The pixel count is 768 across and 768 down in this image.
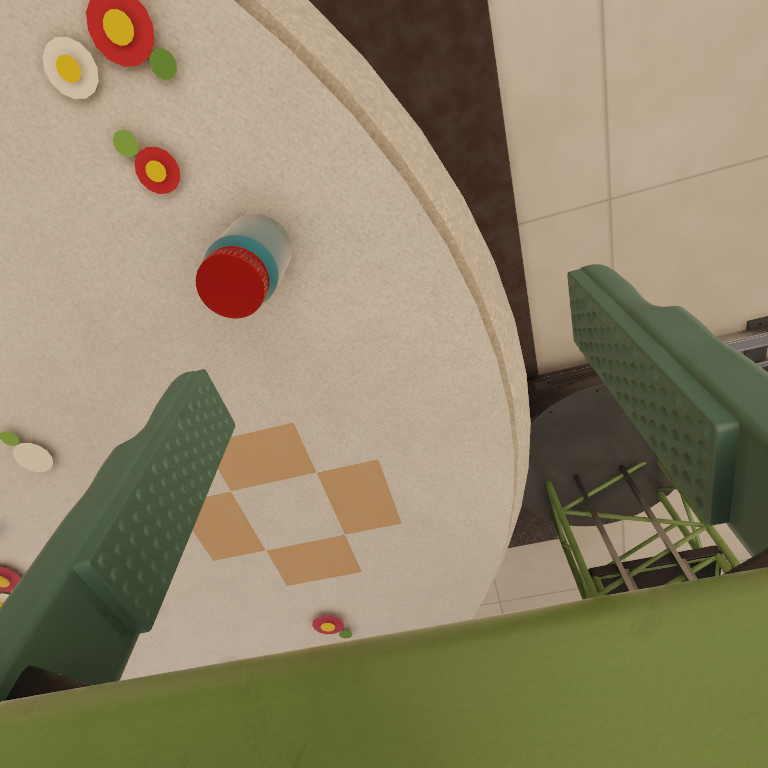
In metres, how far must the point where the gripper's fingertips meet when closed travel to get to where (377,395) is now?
0.491

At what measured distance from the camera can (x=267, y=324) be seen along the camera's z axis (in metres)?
0.584

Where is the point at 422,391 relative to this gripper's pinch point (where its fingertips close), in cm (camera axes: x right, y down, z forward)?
(4.8, 1.8, 48.7)

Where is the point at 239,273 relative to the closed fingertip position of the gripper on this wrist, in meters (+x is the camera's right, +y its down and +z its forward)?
(-0.124, -0.086, 0.282)

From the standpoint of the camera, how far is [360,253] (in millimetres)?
541

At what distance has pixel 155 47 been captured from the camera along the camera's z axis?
44.4cm

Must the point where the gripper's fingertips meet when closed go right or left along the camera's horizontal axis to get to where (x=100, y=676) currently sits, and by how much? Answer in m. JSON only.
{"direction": "left", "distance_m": 0.051}

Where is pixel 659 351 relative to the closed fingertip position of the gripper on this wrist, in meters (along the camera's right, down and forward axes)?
(0.050, 0.002, -0.053)

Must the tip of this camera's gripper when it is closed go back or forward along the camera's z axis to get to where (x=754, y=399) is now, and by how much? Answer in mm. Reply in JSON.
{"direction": "back", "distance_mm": 71}

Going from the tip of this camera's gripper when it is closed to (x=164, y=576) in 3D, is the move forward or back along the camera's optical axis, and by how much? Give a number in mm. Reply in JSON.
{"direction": "back", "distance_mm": 39}

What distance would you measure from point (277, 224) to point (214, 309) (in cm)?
12.9

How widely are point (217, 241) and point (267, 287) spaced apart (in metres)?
0.061

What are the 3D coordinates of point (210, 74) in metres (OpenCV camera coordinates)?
(-0.157, -0.281, 0.455)

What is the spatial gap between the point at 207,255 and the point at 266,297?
2.47 inches

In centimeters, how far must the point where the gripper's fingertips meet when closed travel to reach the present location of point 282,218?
42.3

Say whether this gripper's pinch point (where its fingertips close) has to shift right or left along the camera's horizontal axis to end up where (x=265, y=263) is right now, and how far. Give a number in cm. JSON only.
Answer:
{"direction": "left", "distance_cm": 10.8}

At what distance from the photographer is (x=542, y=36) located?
41.74 inches

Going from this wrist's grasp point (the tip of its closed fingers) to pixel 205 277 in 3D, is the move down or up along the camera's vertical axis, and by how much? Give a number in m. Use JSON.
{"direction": "up", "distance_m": 0.083}

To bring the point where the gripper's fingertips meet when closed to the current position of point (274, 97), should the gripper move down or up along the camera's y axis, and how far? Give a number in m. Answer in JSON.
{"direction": "up", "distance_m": 0.257}

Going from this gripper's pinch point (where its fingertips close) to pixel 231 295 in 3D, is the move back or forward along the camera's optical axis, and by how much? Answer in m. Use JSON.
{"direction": "forward", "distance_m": 0.292}
